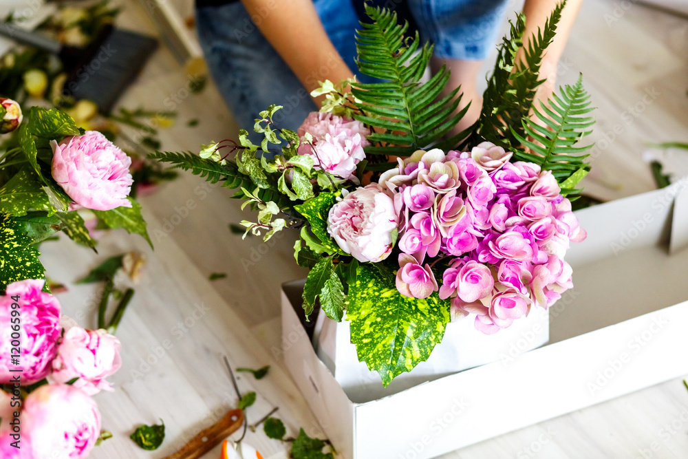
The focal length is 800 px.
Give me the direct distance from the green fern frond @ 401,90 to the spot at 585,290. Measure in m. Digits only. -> 0.396
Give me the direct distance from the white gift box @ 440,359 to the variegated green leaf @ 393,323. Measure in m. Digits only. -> 0.104
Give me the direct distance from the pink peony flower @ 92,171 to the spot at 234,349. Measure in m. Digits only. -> 0.326
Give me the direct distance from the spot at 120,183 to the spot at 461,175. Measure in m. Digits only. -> 0.327
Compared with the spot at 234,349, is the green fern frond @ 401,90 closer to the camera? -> yes
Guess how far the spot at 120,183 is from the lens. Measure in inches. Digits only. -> 30.5
